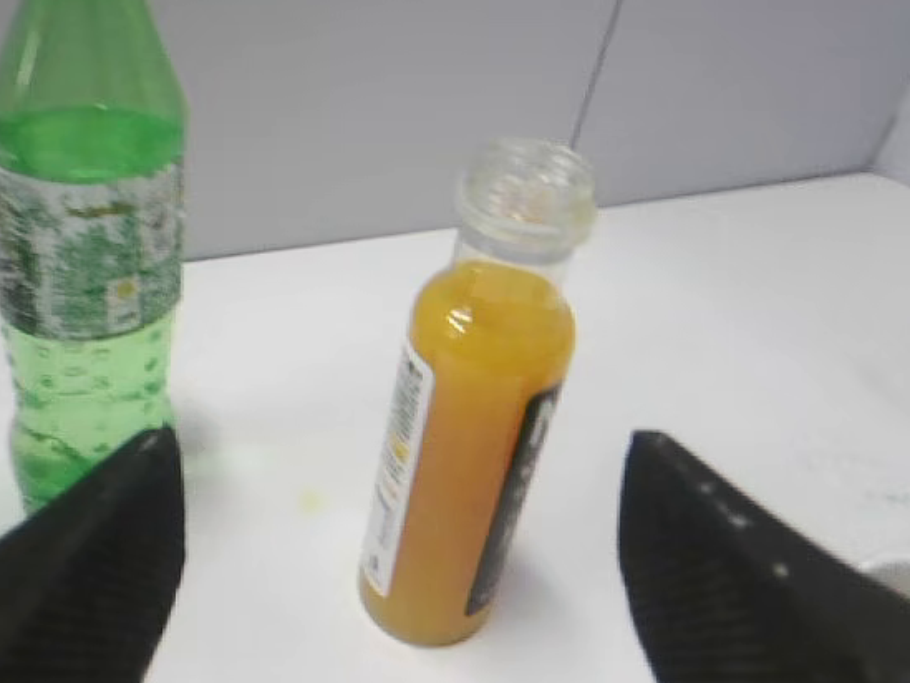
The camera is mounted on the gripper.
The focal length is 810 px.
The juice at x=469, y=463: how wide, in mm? 49 mm.
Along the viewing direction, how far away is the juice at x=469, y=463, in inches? 10 in.
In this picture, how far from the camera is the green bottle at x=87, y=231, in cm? 26 cm.
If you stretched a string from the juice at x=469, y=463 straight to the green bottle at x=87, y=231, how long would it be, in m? 0.14 m.
